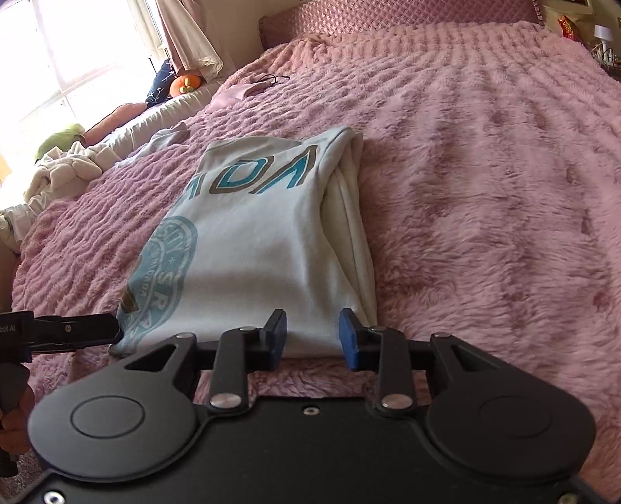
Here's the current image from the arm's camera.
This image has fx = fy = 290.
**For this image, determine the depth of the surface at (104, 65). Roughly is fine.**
130 cm.

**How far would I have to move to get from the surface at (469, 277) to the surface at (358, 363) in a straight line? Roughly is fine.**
9 cm.

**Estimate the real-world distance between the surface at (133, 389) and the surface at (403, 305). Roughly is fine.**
13 cm.

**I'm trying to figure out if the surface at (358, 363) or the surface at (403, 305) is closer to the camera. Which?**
The surface at (358, 363).

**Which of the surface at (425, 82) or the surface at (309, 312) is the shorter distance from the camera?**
The surface at (309, 312).

